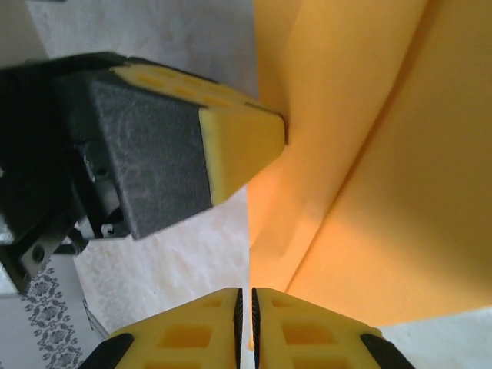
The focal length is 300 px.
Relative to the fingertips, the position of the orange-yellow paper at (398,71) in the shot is higher.
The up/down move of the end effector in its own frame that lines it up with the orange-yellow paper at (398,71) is 7 centimetres up.
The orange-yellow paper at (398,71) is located 8 centimetres from the end effector's fingertips.
